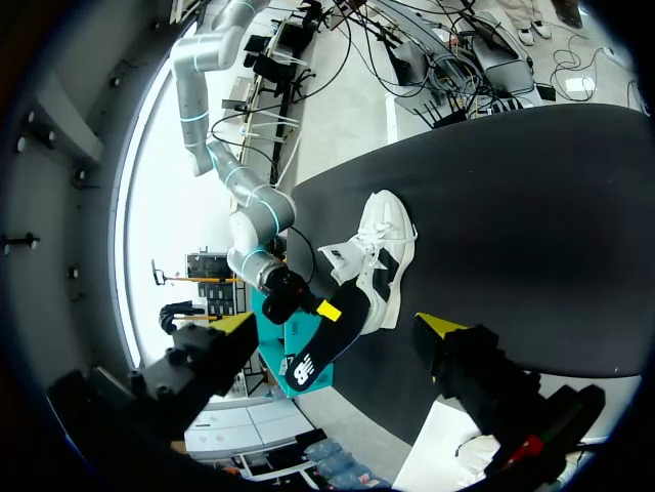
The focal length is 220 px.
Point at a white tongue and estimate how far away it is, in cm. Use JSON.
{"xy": [344, 255], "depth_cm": 34.9}
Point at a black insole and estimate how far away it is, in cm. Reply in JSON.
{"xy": [333, 337], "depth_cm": 35.0}
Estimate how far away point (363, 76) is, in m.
1.647
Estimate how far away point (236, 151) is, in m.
2.908
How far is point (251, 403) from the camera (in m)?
2.550
